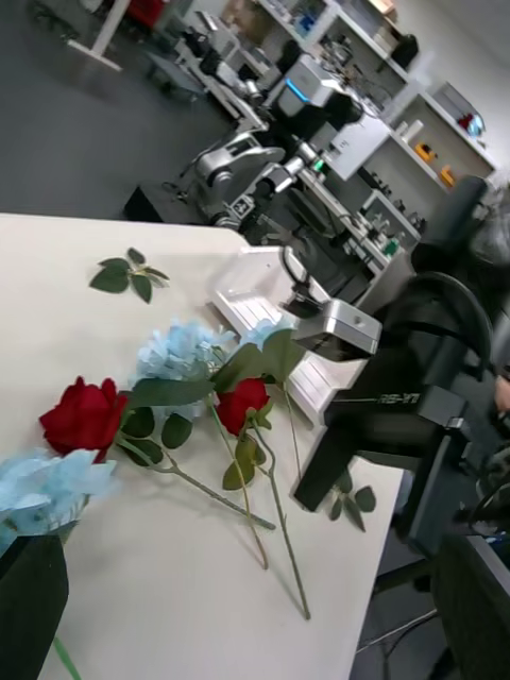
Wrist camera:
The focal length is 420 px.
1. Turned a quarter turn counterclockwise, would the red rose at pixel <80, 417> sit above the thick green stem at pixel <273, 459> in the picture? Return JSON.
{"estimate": "no"}
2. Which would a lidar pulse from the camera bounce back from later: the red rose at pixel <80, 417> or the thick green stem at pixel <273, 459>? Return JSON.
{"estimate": "the thick green stem"}
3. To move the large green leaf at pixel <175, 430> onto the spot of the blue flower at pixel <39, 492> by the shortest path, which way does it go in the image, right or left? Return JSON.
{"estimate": "left"}
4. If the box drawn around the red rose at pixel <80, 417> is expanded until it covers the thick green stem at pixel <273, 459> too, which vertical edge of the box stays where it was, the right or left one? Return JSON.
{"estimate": "left"}
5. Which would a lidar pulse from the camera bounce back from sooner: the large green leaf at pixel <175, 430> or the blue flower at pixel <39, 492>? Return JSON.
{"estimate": "the blue flower"}
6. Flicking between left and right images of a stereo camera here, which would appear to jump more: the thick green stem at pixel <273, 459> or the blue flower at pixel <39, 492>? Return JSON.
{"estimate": "the blue flower"}
